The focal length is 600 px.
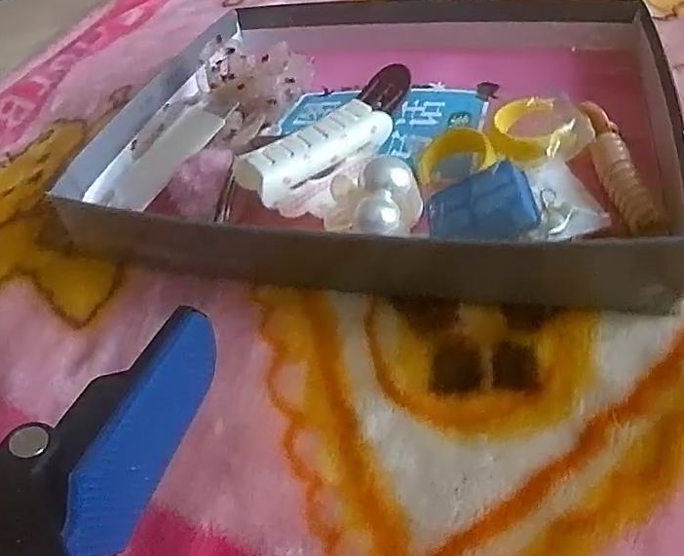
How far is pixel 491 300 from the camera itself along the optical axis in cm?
23.4

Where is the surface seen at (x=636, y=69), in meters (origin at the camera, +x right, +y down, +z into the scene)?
(0.183, -0.127, 0.325)

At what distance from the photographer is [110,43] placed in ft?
1.702

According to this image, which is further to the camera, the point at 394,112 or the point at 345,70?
the point at 345,70

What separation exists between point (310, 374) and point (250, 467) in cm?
4.5

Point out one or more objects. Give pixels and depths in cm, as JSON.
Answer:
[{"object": "pink blanket", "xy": [559, 483], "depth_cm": 18.8}, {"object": "shallow cardboard box", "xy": [365, 261], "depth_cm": 23.4}, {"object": "white hair clip", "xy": [319, 153], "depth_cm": 26.8}]

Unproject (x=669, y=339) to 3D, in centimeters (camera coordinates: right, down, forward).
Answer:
(12.3, 2.8, 20.5)

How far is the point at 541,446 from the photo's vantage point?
0.199 m

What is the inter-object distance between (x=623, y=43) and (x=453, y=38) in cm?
11.7

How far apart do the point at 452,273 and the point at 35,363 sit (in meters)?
0.209

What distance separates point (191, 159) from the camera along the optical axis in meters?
0.291

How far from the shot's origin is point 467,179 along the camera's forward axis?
0.239 m

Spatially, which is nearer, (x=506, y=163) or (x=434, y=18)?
(x=506, y=163)

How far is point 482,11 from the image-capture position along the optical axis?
361 millimetres

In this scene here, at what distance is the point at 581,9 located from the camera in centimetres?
33.6

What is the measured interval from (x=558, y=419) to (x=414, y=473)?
0.180 ft

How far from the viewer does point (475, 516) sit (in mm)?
191

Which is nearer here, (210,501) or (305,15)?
(210,501)
